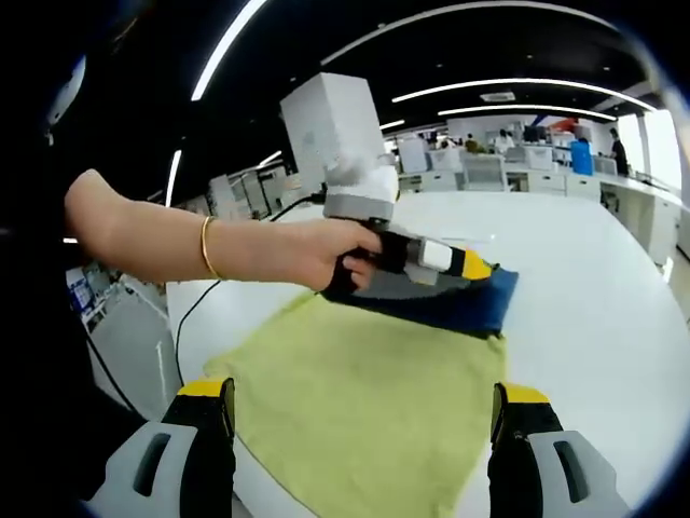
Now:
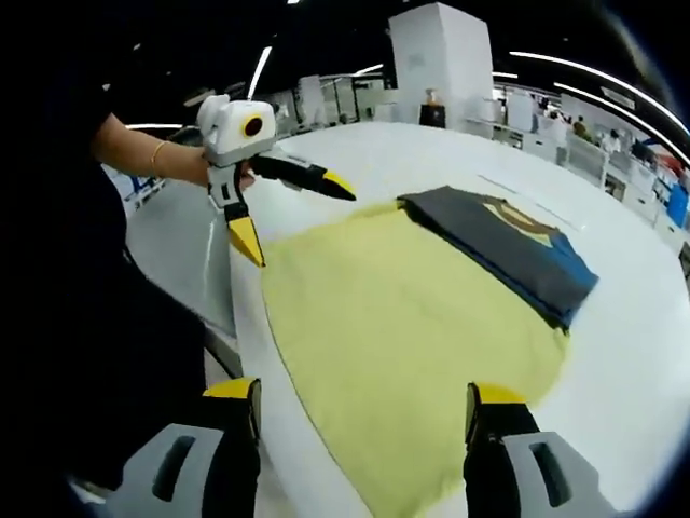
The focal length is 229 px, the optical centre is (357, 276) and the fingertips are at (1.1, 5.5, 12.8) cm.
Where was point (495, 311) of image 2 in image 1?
[426, 351]
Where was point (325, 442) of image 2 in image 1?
[315, 512]
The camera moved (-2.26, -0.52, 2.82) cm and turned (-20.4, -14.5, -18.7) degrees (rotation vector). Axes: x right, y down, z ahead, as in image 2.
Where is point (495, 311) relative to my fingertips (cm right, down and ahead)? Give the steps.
Match in image 1: (426, 351)
Lens distortion: too large to triangulate
Depth by eye ≈ 19.5 cm
Right of the camera ≈ 13.6 cm
Down from the camera ≈ 3.4 cm
Offset = (right, down, depth) − fingertips = (13.6, 3.4, 19.5) − (1.1, 5.5, 12.8) = (12.5, -2.1, 6.7) cm
Would closing now pinch that exact spot? no
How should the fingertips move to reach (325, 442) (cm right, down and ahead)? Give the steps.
Match in image 1: (315, 512)
Lens distortion: too large to triangulate
Depth by eye ≈ 14.1 cm
Right of the camera ≈ -2.5 cm
Down from the camera ≈ 12.8 cm
Offset = (right, down, depth) − fingertips = (-2.5, 12.8, 14.1) − (1.1, 5.5, 12.8) = (-3.6, 7.3, 1.3) cm
Would closing now pinch that exact spot? no
